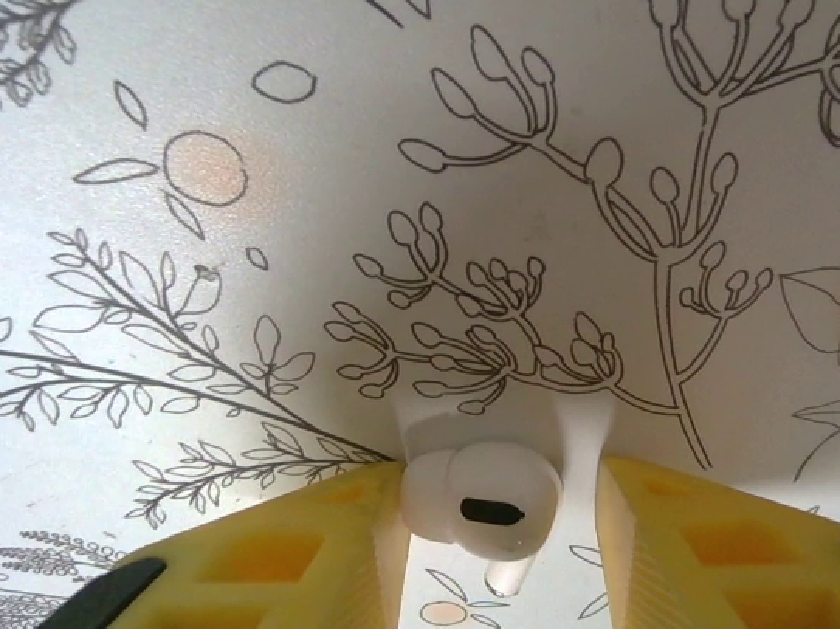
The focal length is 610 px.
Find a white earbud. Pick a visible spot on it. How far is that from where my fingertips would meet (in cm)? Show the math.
Where the fingertips would meet: pixel (503, 487), depth ≈ 9.3 cm
White earbud: pixel (485, 498), depth ≈ 8.3 cm
Ahead = object depth − fingertip depth = 8.3 − 9.3 = -1.0 cm
Right of the fingertips ≈ -0.3 cm
Down from the fingertips ≈ -0.2 cm
Total distance = √(ahead² + right² + down²) = √((-1.0)² + (-0.3)² + (-0.2)²) = 1.1 cm
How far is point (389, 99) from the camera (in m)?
0.063
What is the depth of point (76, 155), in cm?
6.5
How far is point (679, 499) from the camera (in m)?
0.075
